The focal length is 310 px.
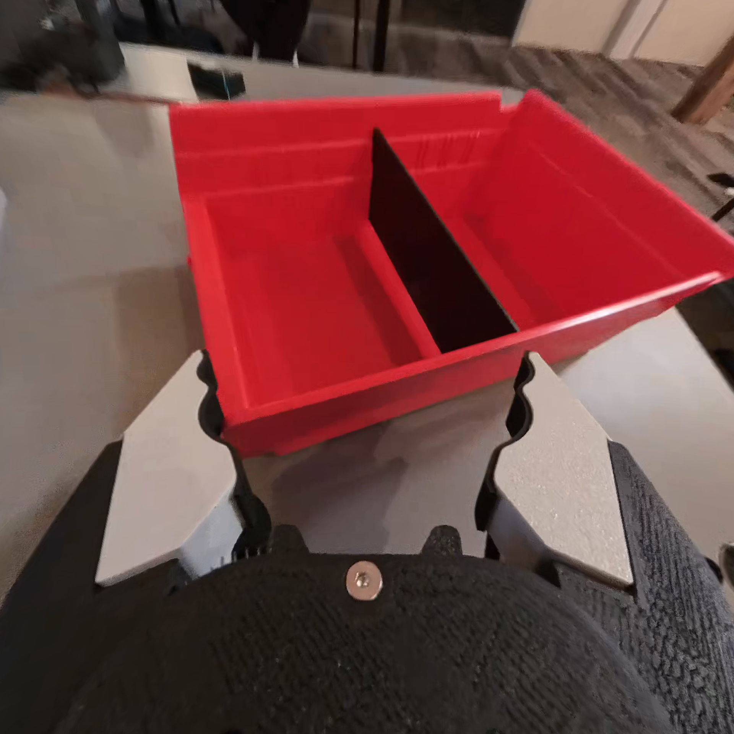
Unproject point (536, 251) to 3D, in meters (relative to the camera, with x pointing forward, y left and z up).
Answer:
(0.278, -0.153, 0.105)

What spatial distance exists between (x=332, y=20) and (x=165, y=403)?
4008 mm

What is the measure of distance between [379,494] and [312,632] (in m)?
0.15

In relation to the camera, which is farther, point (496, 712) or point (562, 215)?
point (562, 215)

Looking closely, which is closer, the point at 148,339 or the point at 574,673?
the point at 574,673

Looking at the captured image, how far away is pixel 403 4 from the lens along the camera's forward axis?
271.3 centimetres

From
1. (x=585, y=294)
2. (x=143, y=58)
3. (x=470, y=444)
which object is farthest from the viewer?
(x=143, y=58)

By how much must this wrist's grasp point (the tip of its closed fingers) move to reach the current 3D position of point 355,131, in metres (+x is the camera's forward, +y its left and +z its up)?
(0.076, 0.008, 0.161)

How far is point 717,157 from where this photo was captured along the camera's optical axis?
211.2cm

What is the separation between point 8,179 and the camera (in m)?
0.29

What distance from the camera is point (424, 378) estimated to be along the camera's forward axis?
0.14 meters

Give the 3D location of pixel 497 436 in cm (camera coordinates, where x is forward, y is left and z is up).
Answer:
(21.3, -9.0, -4.8)

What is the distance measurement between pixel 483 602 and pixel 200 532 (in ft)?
0.17

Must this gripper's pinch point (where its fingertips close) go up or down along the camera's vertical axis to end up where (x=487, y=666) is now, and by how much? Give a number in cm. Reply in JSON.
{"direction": "down", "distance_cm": 5.4}

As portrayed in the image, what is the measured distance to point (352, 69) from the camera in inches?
88.53

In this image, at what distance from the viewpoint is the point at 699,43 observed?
298.8 cm

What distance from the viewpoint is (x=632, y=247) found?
217 millimetres

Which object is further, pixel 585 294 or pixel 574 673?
pixel 585 294

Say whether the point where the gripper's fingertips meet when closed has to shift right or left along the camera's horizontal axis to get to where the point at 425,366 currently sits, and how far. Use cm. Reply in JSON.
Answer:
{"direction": "right", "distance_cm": 2.5}

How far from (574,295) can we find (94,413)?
36.2 centimetres

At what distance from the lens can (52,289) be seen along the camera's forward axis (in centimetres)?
23.6

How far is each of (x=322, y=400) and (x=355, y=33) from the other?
110.71 inches

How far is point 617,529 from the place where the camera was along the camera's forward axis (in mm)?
61

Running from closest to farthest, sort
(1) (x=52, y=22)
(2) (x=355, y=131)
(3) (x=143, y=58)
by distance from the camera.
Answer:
(2) (x=355, y=131), (1) (x=52, y=22), (3) (x=143, y=58)

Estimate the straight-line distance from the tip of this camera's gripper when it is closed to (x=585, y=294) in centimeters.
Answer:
20.7

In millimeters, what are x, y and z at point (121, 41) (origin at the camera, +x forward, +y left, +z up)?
(1344, 1072, 1422)

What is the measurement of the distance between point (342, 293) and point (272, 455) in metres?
0.14
